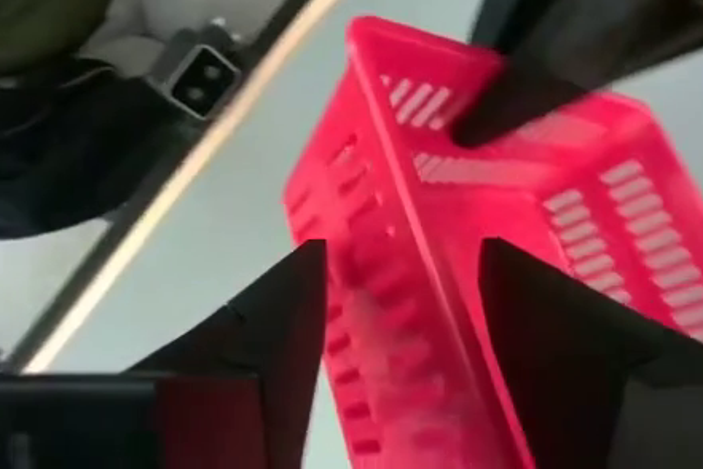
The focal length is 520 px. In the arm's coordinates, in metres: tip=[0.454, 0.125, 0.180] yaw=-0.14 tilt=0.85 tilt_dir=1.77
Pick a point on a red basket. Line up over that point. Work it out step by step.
Red basket: pixel (577, 189)
Where the gripper would land: (415, 267)
Error right in the image ~ 0.038 m
Error up in the image ~ 0.046 m
Image right, in the arm's axes = (cos(yaw), sin(yaw)) = (cos(-0.14), sin(-0.14)) = (0.990, -0.140)
Image up, in the arm's axes = (-sin(yaw), cos(yaw)) = (0.140, 0.990)
Move = error right * image right + error up * image up = 0.038 * (0.990, -0.140) + 0.046 * (0.140, 0.990) = (0.044, 0.040) m
New position = tip + move = (0.454, 0.125) + (0.044, 0.040) = (0.498, 0.165) m
Distance to move = sqrt(0.044**2 + 0.040**2) = 0.059 m
Already lined up (within 0.02 m)? 0.059 >= 0.02, so no
